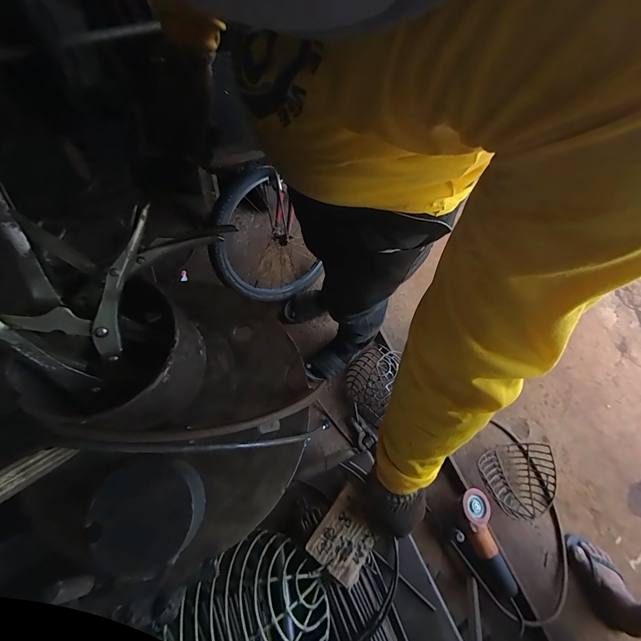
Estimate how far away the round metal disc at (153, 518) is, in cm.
24.2
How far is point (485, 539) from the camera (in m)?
0.91
